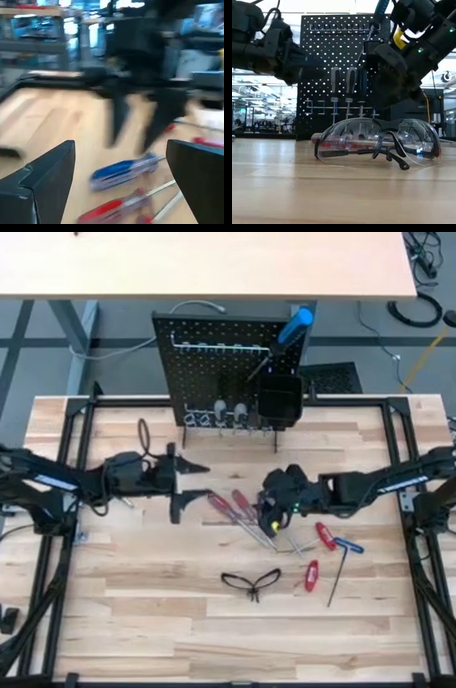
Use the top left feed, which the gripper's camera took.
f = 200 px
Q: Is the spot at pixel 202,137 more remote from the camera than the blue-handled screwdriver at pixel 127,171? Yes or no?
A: yes
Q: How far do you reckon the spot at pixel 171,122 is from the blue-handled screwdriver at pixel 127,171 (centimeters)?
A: Around 10.3 centimeters.
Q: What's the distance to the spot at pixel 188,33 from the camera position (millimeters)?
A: I'd estimate 232 millimeters.
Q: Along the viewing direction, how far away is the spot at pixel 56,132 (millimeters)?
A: Estimated at 407 millimeters.
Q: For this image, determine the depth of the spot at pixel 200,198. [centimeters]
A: Maybe 8.0 centimeters.
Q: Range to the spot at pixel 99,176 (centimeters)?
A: Roughly 27.7 centimeters.
